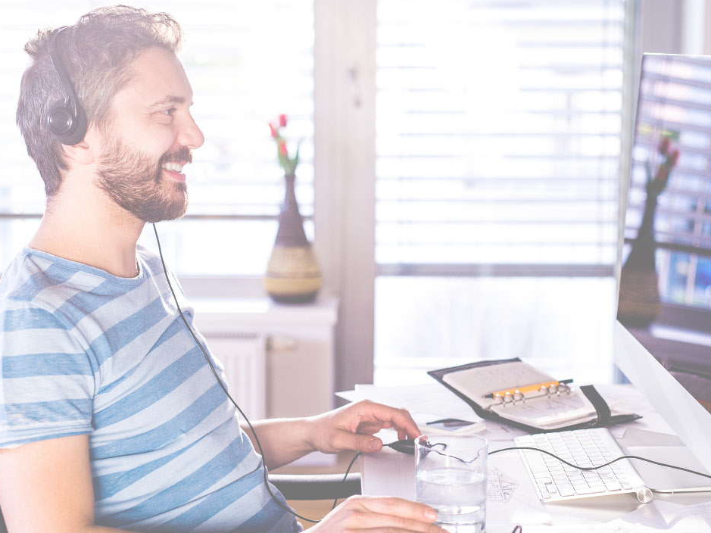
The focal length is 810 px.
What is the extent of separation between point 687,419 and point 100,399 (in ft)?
2.36

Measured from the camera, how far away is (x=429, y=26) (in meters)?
2.56

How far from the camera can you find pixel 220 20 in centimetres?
259

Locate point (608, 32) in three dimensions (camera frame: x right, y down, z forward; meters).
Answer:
(0.81, -0.75, 2.56)

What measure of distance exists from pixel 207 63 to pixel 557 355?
1510mm

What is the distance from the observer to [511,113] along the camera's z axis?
102 inches

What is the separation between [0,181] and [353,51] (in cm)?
123

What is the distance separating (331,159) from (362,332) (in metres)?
0.58

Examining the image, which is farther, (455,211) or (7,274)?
(455,211)

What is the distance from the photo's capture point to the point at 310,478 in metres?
1.25

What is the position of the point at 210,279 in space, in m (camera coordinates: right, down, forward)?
(-0.48, 0.04, 2.71)

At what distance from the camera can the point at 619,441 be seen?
122cm

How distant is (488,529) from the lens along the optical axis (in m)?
0.94

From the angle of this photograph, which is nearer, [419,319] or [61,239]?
[61,239]

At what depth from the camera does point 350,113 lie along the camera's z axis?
2601 millimetres

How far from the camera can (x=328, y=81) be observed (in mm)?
2600

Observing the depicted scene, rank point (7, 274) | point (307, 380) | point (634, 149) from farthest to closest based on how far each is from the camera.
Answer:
point (307, 380) → point (634, 149) → point (7, 274)

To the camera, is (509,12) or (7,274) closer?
(7,274)

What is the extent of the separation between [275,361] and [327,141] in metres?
0.72

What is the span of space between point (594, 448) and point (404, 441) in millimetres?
276

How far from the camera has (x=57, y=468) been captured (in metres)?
0.89

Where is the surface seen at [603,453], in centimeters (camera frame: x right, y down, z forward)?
(34, 26, 112)

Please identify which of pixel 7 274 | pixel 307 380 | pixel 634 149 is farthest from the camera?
pixel 307 380
